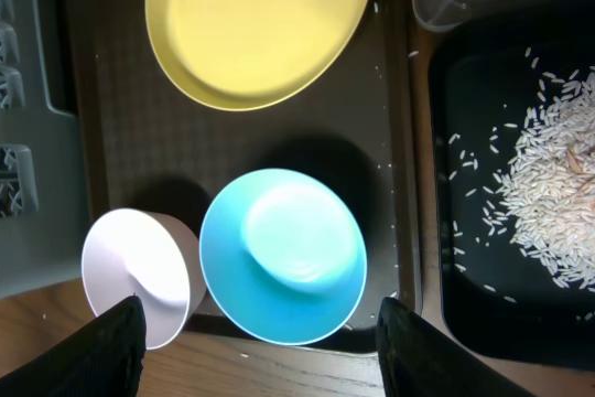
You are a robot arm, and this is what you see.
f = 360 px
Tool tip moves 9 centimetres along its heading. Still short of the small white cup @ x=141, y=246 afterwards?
yes
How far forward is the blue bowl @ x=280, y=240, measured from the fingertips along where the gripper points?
16.7 centimetres
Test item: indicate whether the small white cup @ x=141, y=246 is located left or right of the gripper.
left
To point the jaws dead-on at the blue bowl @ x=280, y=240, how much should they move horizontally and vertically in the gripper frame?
1.7 centimetres right, 7.5 centimetres down
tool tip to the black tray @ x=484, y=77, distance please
21.9 centimetres
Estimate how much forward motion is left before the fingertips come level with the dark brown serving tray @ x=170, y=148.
24.2 centimetres
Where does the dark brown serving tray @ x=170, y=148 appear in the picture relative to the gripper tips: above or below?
above
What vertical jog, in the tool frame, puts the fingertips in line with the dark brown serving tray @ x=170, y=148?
2.4 centimetres down
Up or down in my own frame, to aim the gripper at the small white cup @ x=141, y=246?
down
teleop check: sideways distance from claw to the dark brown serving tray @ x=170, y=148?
8.0 centimetres left
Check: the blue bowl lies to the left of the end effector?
no
